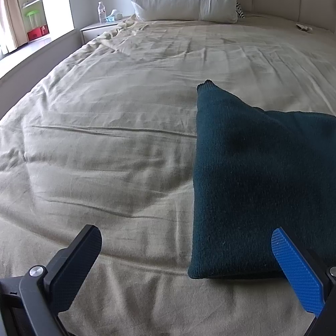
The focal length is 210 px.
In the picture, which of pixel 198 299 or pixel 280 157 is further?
pixel 280 157

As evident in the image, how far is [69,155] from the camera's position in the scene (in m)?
0.270

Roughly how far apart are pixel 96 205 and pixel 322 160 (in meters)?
0.284

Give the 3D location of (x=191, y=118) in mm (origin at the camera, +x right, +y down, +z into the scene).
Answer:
(34, -76, 309)

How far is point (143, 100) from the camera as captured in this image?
13.76 inches

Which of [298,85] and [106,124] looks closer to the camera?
[106,124]

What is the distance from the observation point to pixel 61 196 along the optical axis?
0.225 meters

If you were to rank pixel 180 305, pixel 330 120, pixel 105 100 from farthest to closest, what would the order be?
1. pixel 105 100
2. pixel 330 120
3. pixel 180 305

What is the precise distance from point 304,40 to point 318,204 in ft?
3.564

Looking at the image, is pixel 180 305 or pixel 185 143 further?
pixel 185 143

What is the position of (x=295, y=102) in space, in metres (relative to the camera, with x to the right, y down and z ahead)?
(0.252, -0.133, 0.342)

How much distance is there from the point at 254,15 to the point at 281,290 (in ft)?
5.951

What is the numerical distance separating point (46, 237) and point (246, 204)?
0.683 ft

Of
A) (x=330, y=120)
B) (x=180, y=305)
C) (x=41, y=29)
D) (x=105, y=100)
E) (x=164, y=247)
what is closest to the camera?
(x=180, y=305)

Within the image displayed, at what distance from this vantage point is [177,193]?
22.3 centimetres

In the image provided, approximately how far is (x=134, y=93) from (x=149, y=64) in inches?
6.35

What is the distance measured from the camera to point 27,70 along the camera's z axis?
1176 mm

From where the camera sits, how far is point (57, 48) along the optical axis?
1384 mm

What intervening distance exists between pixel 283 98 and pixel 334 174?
21.2 centimetres

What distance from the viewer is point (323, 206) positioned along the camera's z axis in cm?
17.6

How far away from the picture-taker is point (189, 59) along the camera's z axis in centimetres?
49.0

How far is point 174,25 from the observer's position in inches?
33.36

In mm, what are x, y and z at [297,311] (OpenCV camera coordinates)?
(112, 130, 124)
